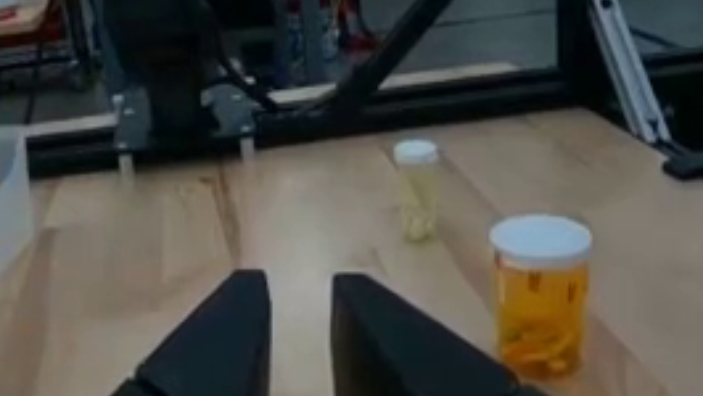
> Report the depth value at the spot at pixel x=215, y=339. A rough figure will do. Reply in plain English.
Roughly 84 mm from the viewpoint.
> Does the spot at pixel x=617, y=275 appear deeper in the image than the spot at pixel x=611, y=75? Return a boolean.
False
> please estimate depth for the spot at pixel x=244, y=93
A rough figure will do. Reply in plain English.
Around 800 mm.
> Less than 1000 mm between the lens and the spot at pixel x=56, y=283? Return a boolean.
True
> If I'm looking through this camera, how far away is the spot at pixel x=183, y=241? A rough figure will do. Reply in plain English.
I'd estimate 592 mm.
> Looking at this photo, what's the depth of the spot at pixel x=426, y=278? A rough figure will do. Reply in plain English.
That's 524 mm.
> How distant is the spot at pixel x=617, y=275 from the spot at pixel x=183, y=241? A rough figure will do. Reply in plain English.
Estimated: 279 mm.
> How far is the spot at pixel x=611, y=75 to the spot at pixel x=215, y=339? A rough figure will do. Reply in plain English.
About 711 mm apart.
